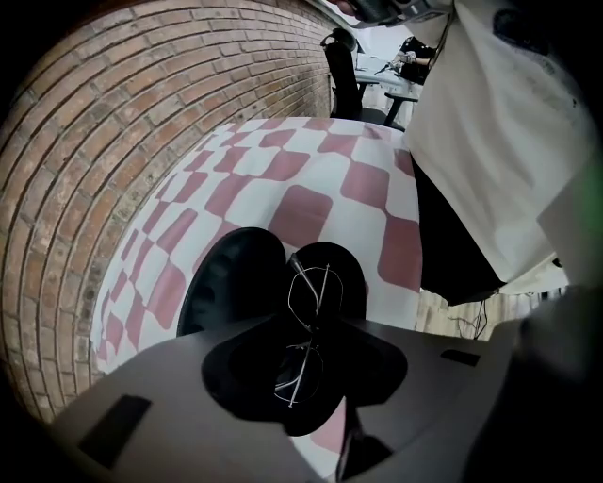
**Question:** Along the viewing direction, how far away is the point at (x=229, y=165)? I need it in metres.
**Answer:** ~0.251 m.

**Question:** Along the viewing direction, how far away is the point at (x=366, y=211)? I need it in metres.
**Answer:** ~0.168 m.

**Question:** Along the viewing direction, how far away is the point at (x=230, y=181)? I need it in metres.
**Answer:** ~0.227 m.

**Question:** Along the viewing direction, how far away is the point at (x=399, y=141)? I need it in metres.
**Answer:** ~0.221 m.

